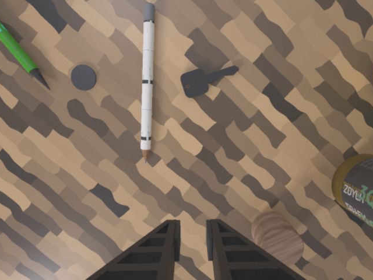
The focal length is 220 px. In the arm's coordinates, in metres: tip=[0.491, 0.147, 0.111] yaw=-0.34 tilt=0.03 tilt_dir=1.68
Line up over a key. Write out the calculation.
Key: pixel (203, 80)
Spot straight below the gripper: (194, 167)
Gap right in the image ≈ 0.008 m
Gap up in the image ≈ 0.081 m
Image right, in the arm's axes = (cos(yaw), sin(yaw)) = (cos(-0.34), sin(-0.34)) = (0.943, -0.333)
Image up, in the arm's axes = (-sin(yaw), cos(yaw)) = (0.333, 0.943)
Move = gap right · image right + gap up · image up = 0.008 · (0.943, -0.333) + 0.081 · (0.333, 0.943) = (0.035, 0.074) m
Goal = tip + move = (0.491, 0.147) + (0.035, 0.074) = (0.526, 0.221) m
Distance to move = √(0.035² + 0.074²) = 0.082 m
Lined up already (within 0.02 m)? 0.082 ≥ 0.02, so no
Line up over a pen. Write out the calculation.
Pen: pixel (147, 78)
Spot straight below the gripper: (194, 167)
Gap right in the image ≈ -0.040 m
Gap up in the image ≈ 0.083 m
Image right, in the arm's axes = (cos(yaw), sin(yaw)) = (cos(-0.34), sin(-0.34)) = (0.943, -0.333)
Image up, in the arm's axes = (-sin(yaw), cos(yaw)) = (0.333, 0.943)
Move = gap right · image right + gap up · image up = -0.040 · (0.943, -0.333) + 0.083 · (0.333, 0.943) = (-0.010, 0.092) m
Goal = tip + move = (0.491, 0.147) + (-0.010, 0.092) = (0.481, 0.239) m
Distance to move = √((-0.010)² + 0.092²) = 0.093 m
Lined up already (within 0.02 m)? 0.093 ≥ 0.02, so no
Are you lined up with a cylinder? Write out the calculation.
Cylinder: pixel (277, 237)
Spot straight below the gripper: (194, 167)
Gap right in the image ≈ 0.071 m
Gap up in the image ≈ -0.053 m
Image right, in the arm's axes = (cos(yaw), sin(yaw)) = (cos(-0.34), sin(-0.34)) = (0.943, -0.333)
Image up, in the arm's axes = (-sin(yaw), cos(yaw)) = (0.333, 0.943)
Move = gap right · image right + gap up · image up = 0.071 · (0.943, -0.333) + (-0.053) · (0.333, 0.943) = (0.049, -0.074) m
Goal = tip + move = (0.491, 0.147) + (0.049, -0.074) = (0.540, 0.073) m
Distance to move = √(0.049² + (-0.074)²) = 0.089 m
Lined up (within 0.02 m)? 0.089 ≥ 0.02, so no
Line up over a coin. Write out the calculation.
Coin: pixel (83, 78)
Spot straight below the gripper: (194, 167)
Gap right in the image ≈ -0.099 m
Gap up in the image ≈ 0.086 m
Image right, in the arm's axes = (cos(yaw), sin(yaw)) = (cos(-0.34), sin(-0.34)) = (0.943, -0.333)
Image up, in the arm's axes = (-sin(yaw), cos(yaw)) = (0.333, 0.943)
Move = gap right · image right + gap up · image up = -0.099 · (0.943, -0.333) + 0.086 · (0.333, 0.943) = (-0.065, 0.114) m
Goal = tip + move = (0.491, 0.147) + (-0.065, 0.114) = (0.426, 0.261) m
Distance to move = √((-0.065)² + 0.114²) = 0.131 m
Lined up already (within 0.02 m)? 0.131 ≥ 0.02, so no
